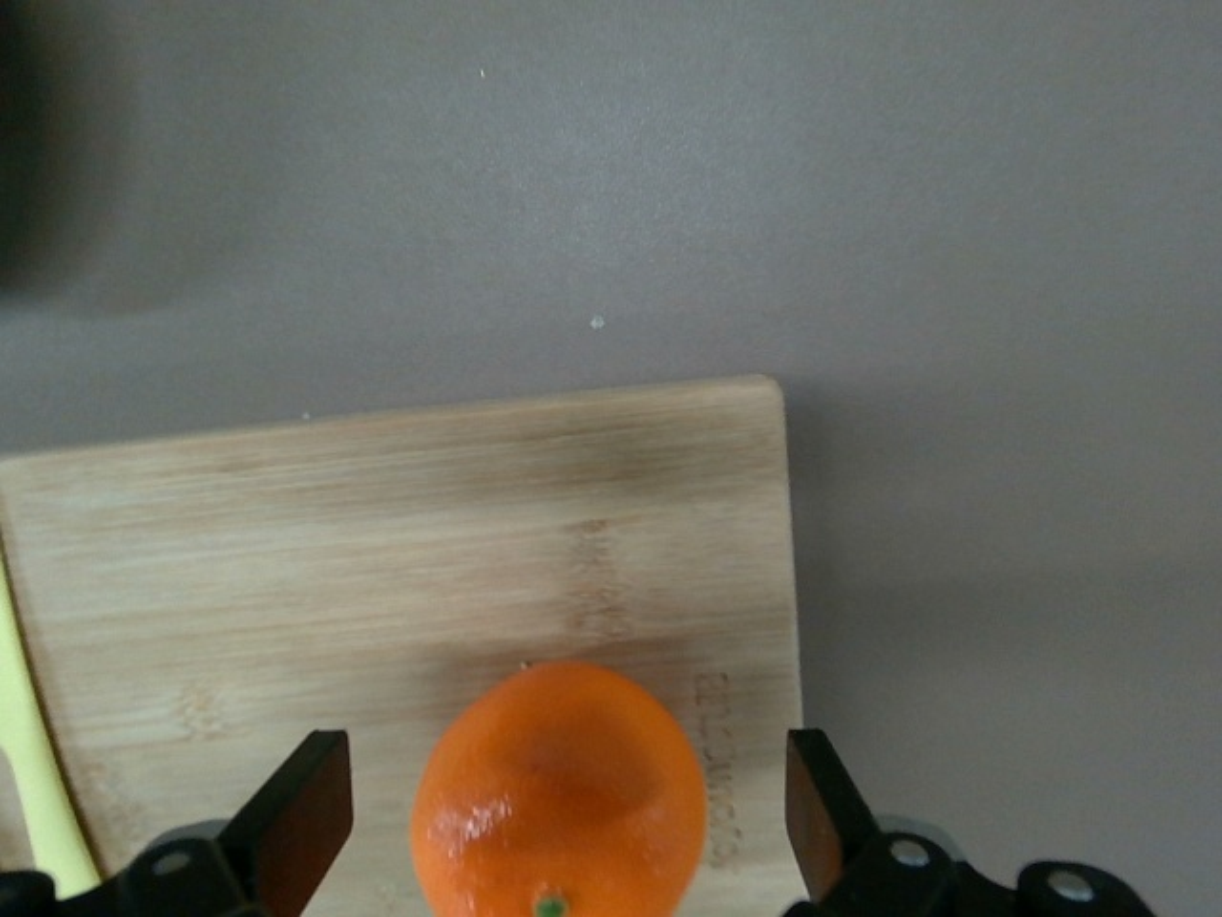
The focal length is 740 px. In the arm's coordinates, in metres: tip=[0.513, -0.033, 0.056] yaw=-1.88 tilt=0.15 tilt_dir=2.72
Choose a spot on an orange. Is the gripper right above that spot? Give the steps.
Orange: pixel (558, 784)
Spot straight below the gripper: (570, 745)
Gap right in the image ~ -0.003 m
Gap up in the image ~ -0.005 m
Image right, in the arm's axes = (cos(yaw), sin(yaw)) = (cos(-1.88), sin(-1.88)) = (-0.304, -0.953)
Image up, in the arm's axes = (-sin(yaw), cos(yaw)) = (0.953, -0.304)
Move = gap right * image right + gap up * image up = -0.003 * (-0.304, -0.953) + (-0.005) * (0.953, -0.304) = (-0.004, 0.004) m
Target = tip + move = (0.513, -0.033) + (-0.004, 0.004) = (0.509, -0.029) m
Distance to move = sqrt((-0.004)**2 + 0.004**2) = 0.006 m
Lined up (within 0.02 m)? 0.006 < 0.02, so yes
